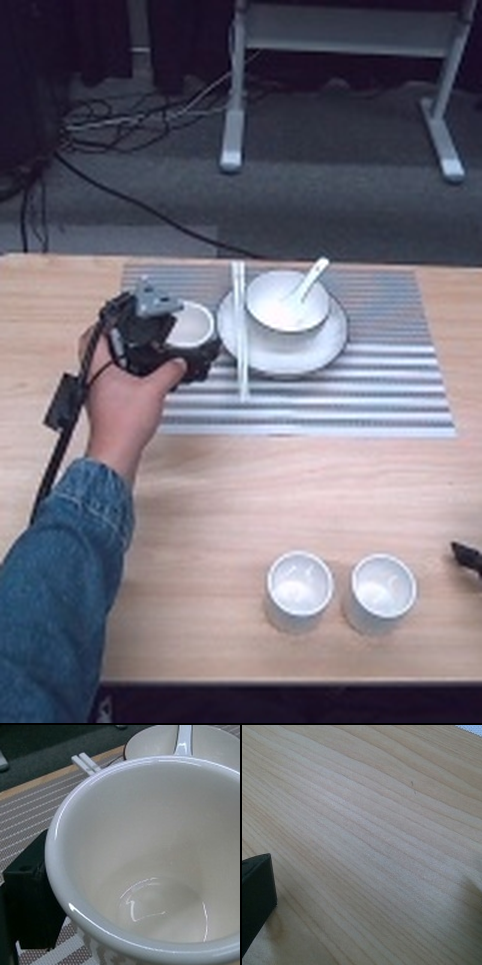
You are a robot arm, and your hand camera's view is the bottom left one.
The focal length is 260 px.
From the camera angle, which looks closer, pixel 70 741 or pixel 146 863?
pixel 146 863

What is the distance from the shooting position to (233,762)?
0.242 meters

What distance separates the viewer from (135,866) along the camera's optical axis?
0.124 metres

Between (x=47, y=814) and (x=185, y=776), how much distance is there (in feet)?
0.764

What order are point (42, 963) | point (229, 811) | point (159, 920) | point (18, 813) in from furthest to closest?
point (18, 813)
point (42, 963)
point (159, 920)
point (229, 811)

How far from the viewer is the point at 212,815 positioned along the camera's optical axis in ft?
0.329

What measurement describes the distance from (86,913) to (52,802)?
0.882 feet

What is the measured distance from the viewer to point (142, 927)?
0.115 m

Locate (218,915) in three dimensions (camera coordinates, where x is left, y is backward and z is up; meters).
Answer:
(-0.041, -0.104, -0.029)

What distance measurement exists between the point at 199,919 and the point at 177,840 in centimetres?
3.7

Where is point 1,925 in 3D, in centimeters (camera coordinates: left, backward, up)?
(2.7, -6.3, -1.9)

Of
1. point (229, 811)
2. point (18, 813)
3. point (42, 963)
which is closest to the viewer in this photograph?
point (229, 811)

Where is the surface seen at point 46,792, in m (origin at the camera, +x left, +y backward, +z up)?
(0.087, -0.329, 0.064)

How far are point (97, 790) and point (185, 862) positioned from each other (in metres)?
0.055

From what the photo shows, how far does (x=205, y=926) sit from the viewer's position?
11.1 cm

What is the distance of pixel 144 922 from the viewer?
0.117m

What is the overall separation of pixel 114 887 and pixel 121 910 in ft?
0.037

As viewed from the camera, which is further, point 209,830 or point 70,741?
point 70,741

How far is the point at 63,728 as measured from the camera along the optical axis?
185.1 cm

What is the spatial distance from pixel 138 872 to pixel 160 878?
0.012m

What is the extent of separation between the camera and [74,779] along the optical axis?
34.0cm

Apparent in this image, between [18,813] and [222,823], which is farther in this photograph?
[18,813]

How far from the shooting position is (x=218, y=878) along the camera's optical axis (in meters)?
0.108
